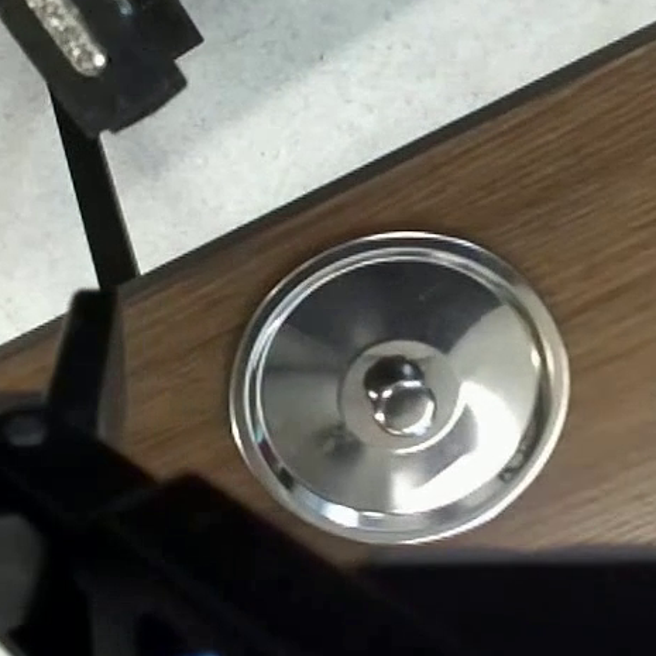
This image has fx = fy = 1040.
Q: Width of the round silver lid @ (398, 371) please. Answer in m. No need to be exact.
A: About 0.09 m.
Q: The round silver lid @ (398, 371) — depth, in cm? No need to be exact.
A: About 29 cm.
